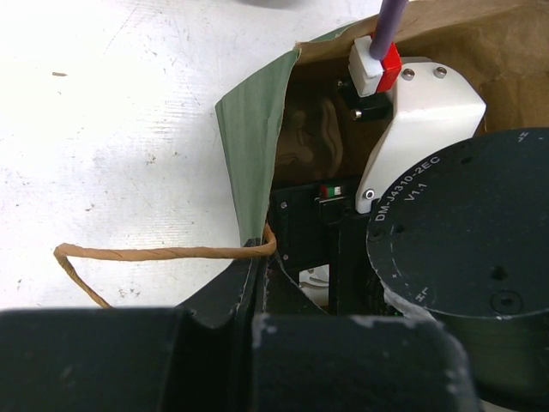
ok so the point at <332, 23> and the point at <371, 397>, which one is further away from the camera in this shot
Answer in a sentence.
When the point at <332, 23> and the point at <371, 397> are compared by camera distance, the farther is the point at <332, 23>.
ok so the point at <405, 137> and the point at <360, 263>, which one is further away from the camera in this shot
Answer in a sentence.
When the point at <405, 137> and the point at <360, 263> are compared by camera distance, the farther is the point at <360, 263>.
ok so the point at <239, 295> and the point at <98, 178>, which one is further away from the camera in this shot
Answer in a sentence.
When the point at <239, 295> and the point at <98, 178> are compared by camera distance, the farther is the point at <98, 178>.
How distant is the point at <371, 397> from the point at <68, 190> in cm? Answer in a sentence.
Taking depth into account, the point at <68, 190> and the point at <371, 397> are 37.8 cm apart.
I need to know: is the point at <68, 190> over 60 cm from the camera?
No.
what's the real distance the point at <405, 137> to the point at <239, 295>
Report lengths in cm. Answer in a sentence.
The straight-line distance between the point at <405, 137> and the point at <239, 295> is 10.6 cm.
